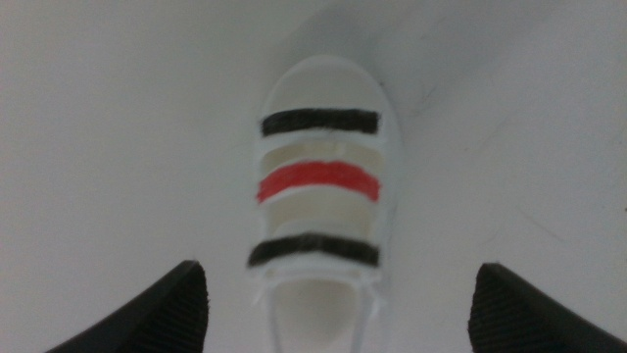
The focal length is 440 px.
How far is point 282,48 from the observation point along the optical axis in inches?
7.11

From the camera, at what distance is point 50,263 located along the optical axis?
186mm

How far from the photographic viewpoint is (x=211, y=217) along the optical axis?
17.6 cm

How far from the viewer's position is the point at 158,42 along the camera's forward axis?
0.179 metres

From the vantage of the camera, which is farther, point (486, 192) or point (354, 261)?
point (486, 192)

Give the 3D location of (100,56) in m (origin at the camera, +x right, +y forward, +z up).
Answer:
(-0.087, 0.182, 0.049)

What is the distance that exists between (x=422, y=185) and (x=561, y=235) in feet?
0.174

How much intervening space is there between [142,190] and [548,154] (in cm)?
15.8

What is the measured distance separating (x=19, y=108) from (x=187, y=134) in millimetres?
75

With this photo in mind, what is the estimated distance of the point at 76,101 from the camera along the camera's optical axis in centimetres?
18.3

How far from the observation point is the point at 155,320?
8.8 cm

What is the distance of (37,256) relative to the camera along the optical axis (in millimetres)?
186

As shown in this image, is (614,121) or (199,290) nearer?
(199,290)

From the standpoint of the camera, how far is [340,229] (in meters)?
0.146

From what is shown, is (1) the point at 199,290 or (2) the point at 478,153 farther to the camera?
(2) the point at 478,153

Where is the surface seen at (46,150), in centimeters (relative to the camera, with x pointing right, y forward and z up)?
(-11.1, 18.5, 1.0)

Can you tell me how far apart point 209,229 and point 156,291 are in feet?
0.262
